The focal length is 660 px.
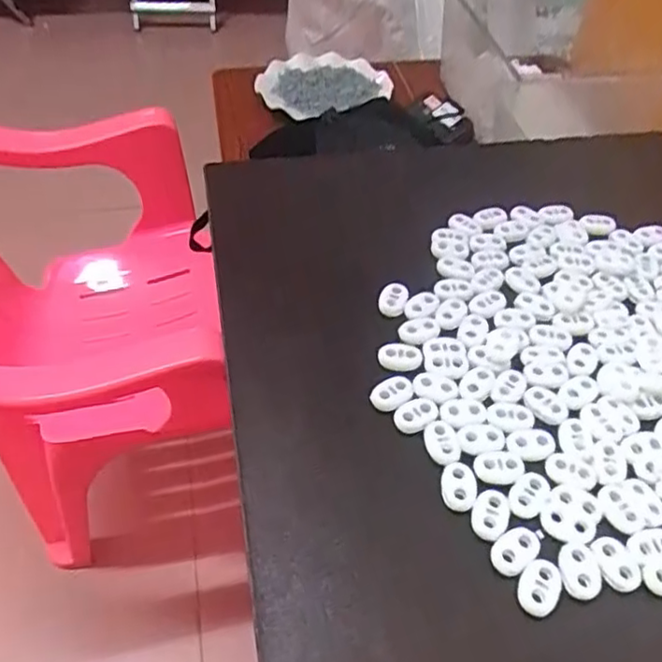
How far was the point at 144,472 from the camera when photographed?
1142 mm

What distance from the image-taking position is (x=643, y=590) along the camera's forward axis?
264 millimetres

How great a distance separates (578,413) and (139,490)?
959 millimetres

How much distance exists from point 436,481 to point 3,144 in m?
0.90

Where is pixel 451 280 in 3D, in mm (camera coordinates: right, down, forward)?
(68, -28, 374)

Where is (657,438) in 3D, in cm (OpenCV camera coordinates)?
(15.4, 5.1, 30.9)

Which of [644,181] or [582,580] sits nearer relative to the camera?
[582,580]

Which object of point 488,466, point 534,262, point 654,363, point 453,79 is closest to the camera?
point 488,466

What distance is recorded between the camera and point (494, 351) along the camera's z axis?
337mm

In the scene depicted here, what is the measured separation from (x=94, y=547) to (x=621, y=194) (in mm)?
937

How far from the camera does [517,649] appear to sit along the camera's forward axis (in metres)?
0.25

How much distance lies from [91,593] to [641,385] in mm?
974

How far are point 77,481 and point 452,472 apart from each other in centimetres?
78.2

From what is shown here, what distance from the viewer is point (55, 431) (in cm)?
82.7

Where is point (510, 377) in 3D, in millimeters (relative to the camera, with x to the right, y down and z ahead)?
(91, 23, 331)

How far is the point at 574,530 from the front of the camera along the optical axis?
0.912 ft

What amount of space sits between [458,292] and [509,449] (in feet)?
0.34

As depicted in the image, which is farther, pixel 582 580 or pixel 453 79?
pixel 453 79

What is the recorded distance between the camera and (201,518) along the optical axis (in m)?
1.09

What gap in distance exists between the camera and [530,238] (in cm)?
40.6

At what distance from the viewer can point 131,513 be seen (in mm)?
1107

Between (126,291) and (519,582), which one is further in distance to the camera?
(126,291)

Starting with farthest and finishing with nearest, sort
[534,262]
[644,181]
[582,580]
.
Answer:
[644,181] > [534,262] > [582,580]
